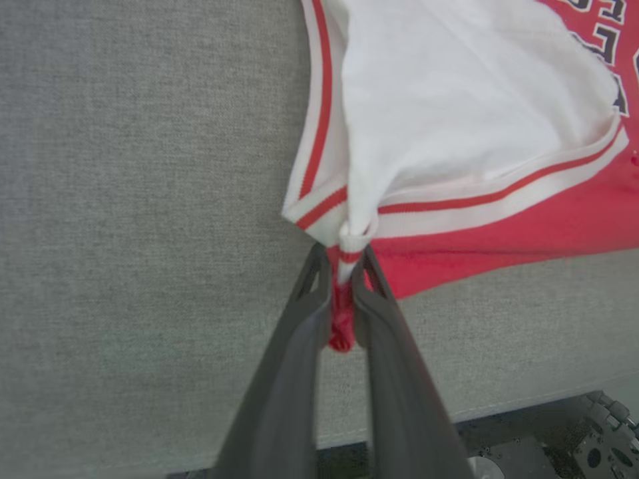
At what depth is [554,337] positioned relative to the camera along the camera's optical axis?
0.177 m

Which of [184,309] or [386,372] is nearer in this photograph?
[386,372]

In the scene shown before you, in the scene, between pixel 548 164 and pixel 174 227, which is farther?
pixel 548 164

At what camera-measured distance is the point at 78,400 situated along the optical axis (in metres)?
0.133

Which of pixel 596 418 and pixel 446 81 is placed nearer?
pixel 446 81

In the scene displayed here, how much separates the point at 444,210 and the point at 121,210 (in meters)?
0.135

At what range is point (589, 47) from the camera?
171 mm

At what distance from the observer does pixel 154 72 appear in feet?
0.424

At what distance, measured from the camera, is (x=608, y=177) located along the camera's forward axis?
175 mm

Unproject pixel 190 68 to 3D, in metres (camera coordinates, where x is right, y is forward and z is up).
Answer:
(-0.053, 0.132, 0.071)

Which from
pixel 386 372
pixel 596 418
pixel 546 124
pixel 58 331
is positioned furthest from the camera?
pixel 596 418

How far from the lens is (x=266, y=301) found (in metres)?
0.143

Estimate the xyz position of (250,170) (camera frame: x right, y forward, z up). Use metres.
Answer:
(-0.029, 0.138, 0.029)

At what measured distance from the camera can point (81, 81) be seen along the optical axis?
125 millimetres

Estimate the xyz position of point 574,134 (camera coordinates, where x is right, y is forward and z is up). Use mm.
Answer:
(132, 159, 55)

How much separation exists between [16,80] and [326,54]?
0.398ft

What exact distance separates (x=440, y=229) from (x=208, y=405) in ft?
0.420

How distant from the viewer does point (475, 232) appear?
14.8 cm

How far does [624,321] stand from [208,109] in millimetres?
260

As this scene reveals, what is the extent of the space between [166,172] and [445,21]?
0.464 ft

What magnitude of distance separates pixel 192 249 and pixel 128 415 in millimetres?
75

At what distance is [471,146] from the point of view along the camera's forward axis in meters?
0.137

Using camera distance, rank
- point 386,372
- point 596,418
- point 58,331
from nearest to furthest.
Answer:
point 386,372 < point 58,331 < point 596,418
